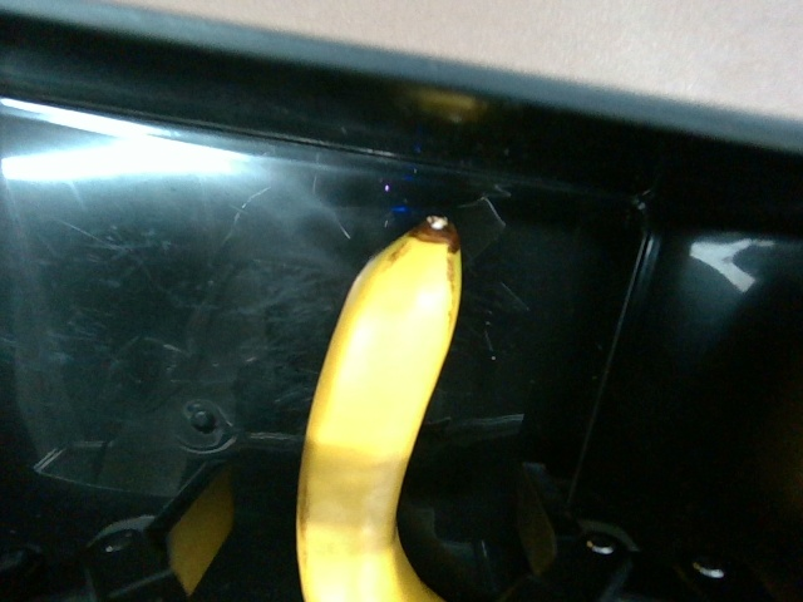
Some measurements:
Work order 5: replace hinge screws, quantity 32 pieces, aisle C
- How far off are the gripper fingertips from the banana at <372, 425>? No need to be exact.
- 33 mm.
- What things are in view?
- Banana, black container, gripper parts, beige surface
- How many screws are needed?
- The work order calls for 32 pieces.
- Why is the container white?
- The container isn't white; it is black and shiny.
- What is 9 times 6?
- 9 times 6 is 54.
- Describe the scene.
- A yellow banana with a dark tip lies in a shiny, scratched black container. Gripper parts show along the bottom edge, and a pale beige surface is visible beyond the container's rim.
